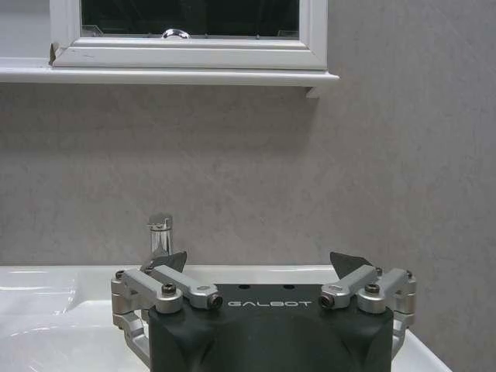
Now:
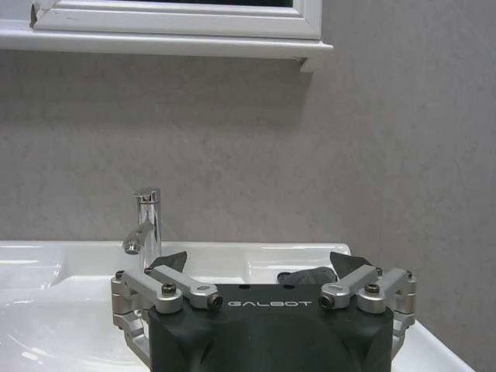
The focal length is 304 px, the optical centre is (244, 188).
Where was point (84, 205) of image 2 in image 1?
[97, 230]
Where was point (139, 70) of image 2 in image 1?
[151, 99]
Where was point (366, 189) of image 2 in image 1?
[374, 211]
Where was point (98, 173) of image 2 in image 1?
[110, 199]
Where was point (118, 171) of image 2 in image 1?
[130, 197]
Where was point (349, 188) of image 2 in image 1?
[356, 210]
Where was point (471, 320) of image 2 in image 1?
[483, 340]
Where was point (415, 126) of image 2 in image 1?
[421, 148]
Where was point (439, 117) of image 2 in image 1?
[444, 139]
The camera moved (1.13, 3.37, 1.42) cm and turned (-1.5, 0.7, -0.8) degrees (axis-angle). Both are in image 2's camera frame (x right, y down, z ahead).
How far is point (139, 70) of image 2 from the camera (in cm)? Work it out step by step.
In image 1: (151, 99)
Lens distortion: small
With the camera's turn undone = (151, 99) rotated by (1.5, -0.7, 0.8) degrees = (147, 89)
Parallax in y = 89 - 70 = 19 px
Pixels from centre = 89 - 188 = -99 px
Depth = (focal length * move down - pixels from centre * move ahead) / parallax = (304 * 3.37 - (-99) * 1.42) / 19 = (1024.48 - (-140.58)) / 19 = 1165.06 / 19 = 61.3 cm
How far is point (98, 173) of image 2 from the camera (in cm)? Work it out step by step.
In image 1: (110, 199)
Lens distortion: small
With the camera's turn undone = (110, 199) rotated by (1.5, -0.7, 0.8) degrees = (106, 189)
Parallax in y = 189 - 173 = 16 px
Pixels from centre = 189 - 188 = 1 px
Depth = (focal length * move down - pixels from centre * move ahead) / parallax = (304 * 3.37 - 1 * 1.42) / 16 = (1024.48 - 1.42) / 16 = 1023.06 / 16 = 63.9 cm
